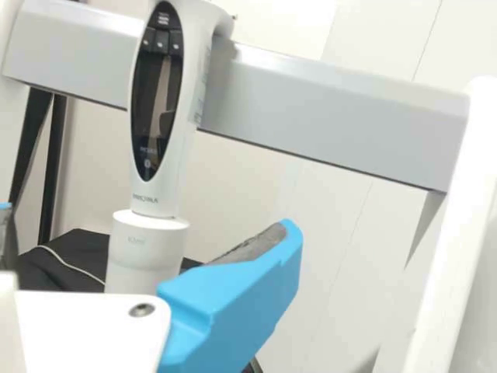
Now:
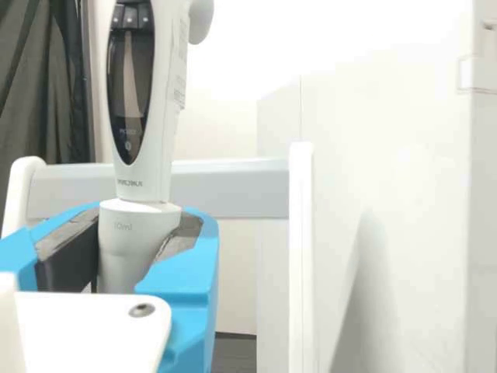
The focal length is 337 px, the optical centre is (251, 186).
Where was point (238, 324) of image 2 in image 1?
[205, 255]
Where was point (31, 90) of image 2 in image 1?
out of view
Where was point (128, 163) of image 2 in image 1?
moved
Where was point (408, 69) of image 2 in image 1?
out of view
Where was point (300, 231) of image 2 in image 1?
[470, 220]
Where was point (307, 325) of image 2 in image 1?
[444, 357]
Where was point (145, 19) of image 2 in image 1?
moved
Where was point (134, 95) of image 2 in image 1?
moved
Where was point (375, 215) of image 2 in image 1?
out of view
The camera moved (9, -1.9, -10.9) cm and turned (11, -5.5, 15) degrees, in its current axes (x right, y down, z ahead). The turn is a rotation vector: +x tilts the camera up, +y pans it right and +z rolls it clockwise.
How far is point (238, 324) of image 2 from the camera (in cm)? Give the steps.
Match in image 1: (205, 255)
Lens distortion: small
Without the rotation = (205, 255) rotated by (-11, 5.5, -15) degrees = (265, 331)
Parallax in x = 265 - 238 = 27 px
Pixels from centre = 265 - 251 = 14 px
Depth = (focal length * move right - pixels from centre * move ahead) / parallax = (337 * 9 - 14 * (-10.9)) / 27 = (3033 - (-152.6)) / 27 = 3185.6 / 27 = 118.0 cm
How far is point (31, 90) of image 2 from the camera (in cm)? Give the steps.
Match in image 1: out of view, so can't triangulate
Depth ~ 106.0 cm
